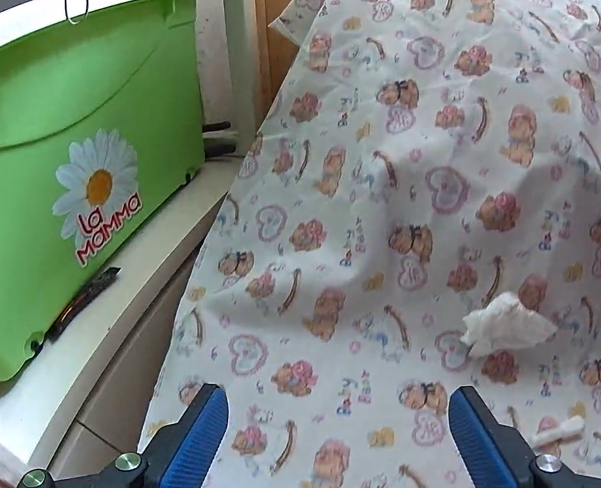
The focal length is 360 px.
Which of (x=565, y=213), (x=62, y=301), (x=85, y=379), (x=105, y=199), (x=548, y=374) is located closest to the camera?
(x=565, y=213)

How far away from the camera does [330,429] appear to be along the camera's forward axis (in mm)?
225

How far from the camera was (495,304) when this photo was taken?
0.229 meters

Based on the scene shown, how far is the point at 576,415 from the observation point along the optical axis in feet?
0.654

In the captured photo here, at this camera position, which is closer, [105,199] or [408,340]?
[408,340]

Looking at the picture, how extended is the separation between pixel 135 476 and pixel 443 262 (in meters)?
0.250

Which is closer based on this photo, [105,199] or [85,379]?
[85,379]

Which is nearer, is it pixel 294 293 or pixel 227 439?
pixel 227 439

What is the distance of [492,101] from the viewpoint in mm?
237

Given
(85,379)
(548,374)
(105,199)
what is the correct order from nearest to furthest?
(548,374), (85,379), (105,199)

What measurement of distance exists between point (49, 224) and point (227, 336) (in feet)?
0.617

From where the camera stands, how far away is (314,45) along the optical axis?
1.068ft

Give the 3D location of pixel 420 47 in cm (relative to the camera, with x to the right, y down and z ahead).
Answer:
(9.9, -17.8, 27.1)

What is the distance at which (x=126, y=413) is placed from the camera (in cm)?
31.4

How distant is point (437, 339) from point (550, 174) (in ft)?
0.524

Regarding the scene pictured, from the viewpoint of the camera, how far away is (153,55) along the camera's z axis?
1.030ft

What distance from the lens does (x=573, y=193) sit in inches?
7.92

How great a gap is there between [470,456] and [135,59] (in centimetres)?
38.7

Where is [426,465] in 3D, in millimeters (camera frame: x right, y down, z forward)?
(83, 147, 196)

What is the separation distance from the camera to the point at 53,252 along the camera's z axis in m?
0.267

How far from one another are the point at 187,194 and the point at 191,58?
0.574 ft

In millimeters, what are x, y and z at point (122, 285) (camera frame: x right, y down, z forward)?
(-179, 36, 327)

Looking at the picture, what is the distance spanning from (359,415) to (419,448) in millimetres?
50
